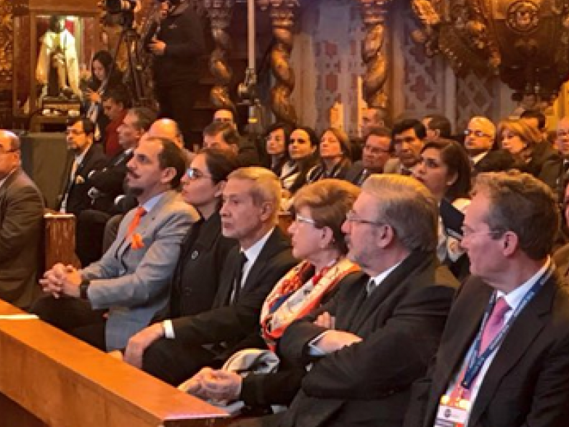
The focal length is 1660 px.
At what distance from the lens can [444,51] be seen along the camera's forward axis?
1005 cm

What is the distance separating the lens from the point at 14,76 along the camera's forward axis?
14190 mm

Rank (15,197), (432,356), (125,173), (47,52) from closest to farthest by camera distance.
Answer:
1. (432,356)
2. (15,197)
3. (125,173)
4. (47,52)

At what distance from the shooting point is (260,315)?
4966mm

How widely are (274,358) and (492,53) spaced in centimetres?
555

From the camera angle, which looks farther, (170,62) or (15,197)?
(170,62)

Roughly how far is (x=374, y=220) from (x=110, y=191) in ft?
16.8

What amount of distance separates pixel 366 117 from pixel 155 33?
168 centimetres

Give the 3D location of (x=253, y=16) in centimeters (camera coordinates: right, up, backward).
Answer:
(-18, 115, -965)

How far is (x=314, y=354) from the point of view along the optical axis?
4145mm

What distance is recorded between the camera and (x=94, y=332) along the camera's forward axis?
6317 mm

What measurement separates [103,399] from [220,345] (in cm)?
160

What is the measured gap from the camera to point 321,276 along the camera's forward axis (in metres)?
4.57

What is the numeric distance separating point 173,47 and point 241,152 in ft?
5.56

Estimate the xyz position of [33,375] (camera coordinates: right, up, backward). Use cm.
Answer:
(-64, -42, -423)

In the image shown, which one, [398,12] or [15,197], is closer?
[15,197]

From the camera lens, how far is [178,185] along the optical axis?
6.25 m

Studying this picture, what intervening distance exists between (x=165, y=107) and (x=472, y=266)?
7600 mm

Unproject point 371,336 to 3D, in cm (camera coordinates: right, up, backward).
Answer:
(21, -29, -395)

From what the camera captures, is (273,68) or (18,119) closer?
(273,68)

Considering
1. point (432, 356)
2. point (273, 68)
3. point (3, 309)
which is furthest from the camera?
point (273, 68)

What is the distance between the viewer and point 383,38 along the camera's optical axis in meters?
10.2

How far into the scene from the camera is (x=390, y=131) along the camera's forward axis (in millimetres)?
9207
